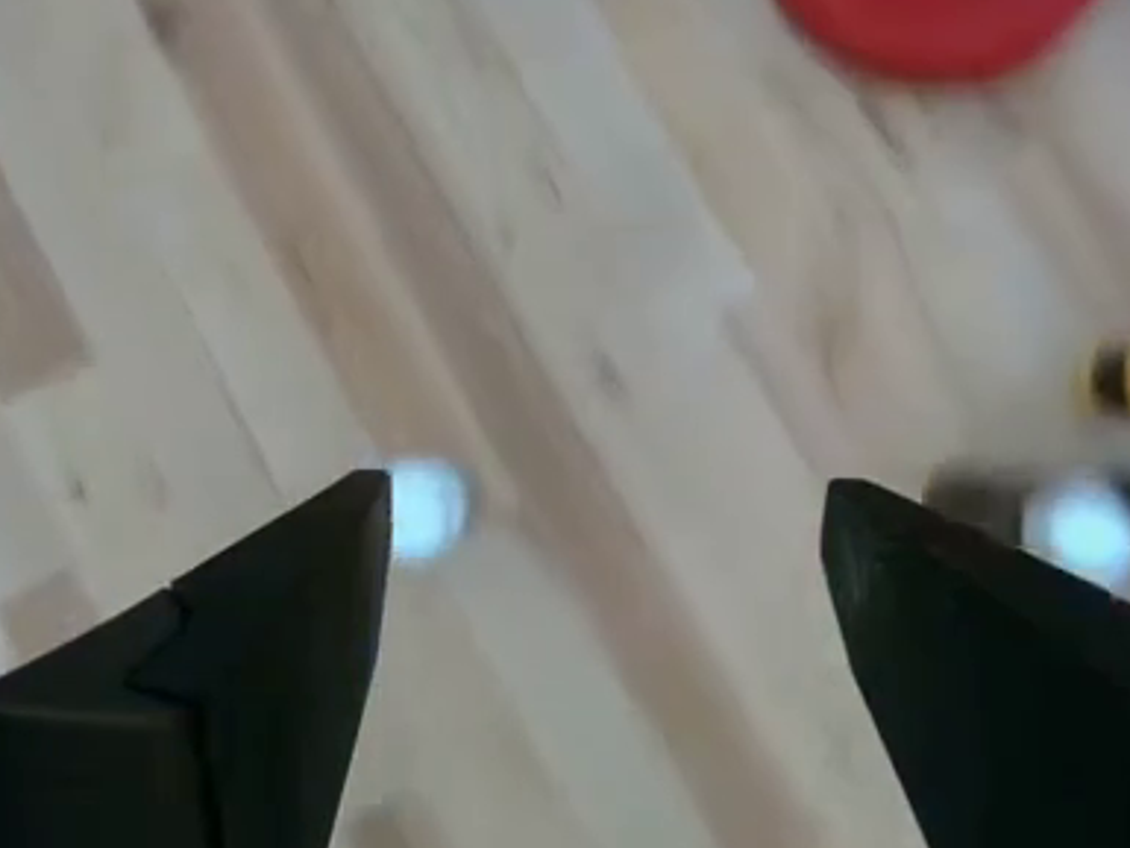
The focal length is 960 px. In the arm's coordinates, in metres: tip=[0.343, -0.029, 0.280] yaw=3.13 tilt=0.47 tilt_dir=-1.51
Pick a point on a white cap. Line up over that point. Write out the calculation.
White cap: at (1081, 517)
Going straight down, the gripper lands at: (576, 470)
Offset right in the image ≈ 0.158 m
Offset up in the image ≈ -0.012 m
Image right, in the arm's axes = (cos(yaw), sin(yaw)) = (cos(3.13), sin(3.13)) = (-1.000, 0.012)
Image up, in the arm's axes = (-sin(yaw), cos(yaw)) = (-0.012, -1.000)
Move = offset right × image right + offset up × image up = 0.158 × (-1.000, 0.012) + (-0.012) × (-0.012, -1.000) = (-0.158, 0.014) m
Goal = tip + move = (0.343, -0.029) + (-0.158, 0.014) = (0.185, -0.015) m
Length of the move = √((-0.158)² + 0.014²) = 0.159 m
Lined up before moving (within 0.02 m)? 0.159 ≥ 0.02, so no
